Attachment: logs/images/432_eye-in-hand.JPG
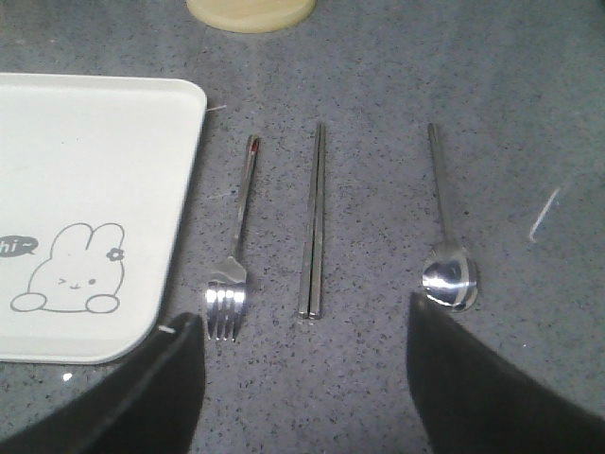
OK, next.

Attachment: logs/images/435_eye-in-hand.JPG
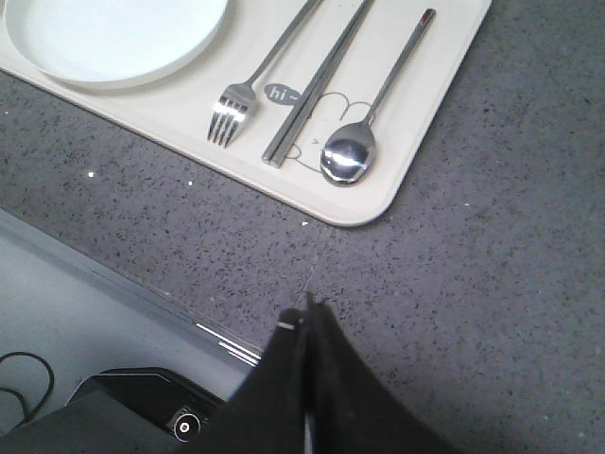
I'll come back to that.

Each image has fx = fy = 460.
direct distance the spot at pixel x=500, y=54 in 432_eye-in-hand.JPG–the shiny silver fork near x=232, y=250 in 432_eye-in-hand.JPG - 358 mm.
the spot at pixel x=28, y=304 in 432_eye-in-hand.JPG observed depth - 298 mm.
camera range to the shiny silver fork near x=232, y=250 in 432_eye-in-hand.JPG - 328 mm.
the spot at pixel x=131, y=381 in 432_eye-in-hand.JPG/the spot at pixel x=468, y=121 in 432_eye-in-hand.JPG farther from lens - The spot at pixel x=468, y=121 in 432_eye-in-hand.JPG.
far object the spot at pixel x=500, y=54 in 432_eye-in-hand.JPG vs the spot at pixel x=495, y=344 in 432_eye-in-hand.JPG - The spot at pixel x=500, y=54 in 432_eye-in-hand.JPG.
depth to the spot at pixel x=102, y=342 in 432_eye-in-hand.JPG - 283 mm.
